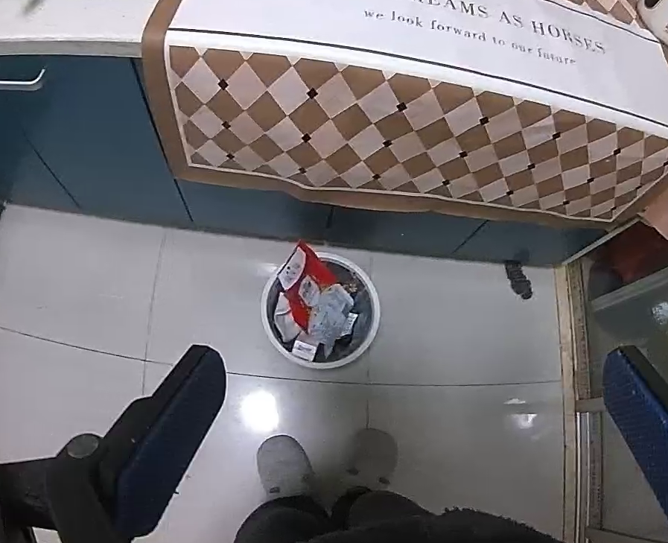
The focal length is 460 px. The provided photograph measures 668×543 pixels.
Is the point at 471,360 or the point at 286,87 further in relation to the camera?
the point at 471,360

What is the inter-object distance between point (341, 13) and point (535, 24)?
310 millimetres

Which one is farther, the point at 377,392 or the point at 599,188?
the point at 377,392

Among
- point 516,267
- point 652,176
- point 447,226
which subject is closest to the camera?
point 652,176

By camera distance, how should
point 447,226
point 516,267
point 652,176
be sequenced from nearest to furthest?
point 652,176, point 447,226, point 516,267

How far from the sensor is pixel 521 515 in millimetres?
1099

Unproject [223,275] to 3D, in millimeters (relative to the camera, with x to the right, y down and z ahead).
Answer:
(-301, 15, 1214)

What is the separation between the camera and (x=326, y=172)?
2.336ft

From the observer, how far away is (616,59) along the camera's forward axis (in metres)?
0.588

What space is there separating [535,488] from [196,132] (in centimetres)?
123.9

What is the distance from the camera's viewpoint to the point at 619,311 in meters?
1.105

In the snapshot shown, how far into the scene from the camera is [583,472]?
1.129 metres

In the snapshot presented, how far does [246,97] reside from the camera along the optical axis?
57.2cm

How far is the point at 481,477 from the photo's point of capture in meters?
1.128

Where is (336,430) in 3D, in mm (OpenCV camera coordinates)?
(-5, 411, 1133)

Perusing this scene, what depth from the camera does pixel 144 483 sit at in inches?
3.26

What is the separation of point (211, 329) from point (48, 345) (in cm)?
49.7

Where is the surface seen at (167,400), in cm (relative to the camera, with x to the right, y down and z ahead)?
(-3.9, 3.0, 9.9)

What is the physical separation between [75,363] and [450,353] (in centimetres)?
104.0

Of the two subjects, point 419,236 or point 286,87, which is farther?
point 419,236

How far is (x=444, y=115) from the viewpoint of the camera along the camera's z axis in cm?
58.3

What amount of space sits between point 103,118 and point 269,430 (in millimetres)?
815

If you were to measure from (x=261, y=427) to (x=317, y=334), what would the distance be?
350 millimetres
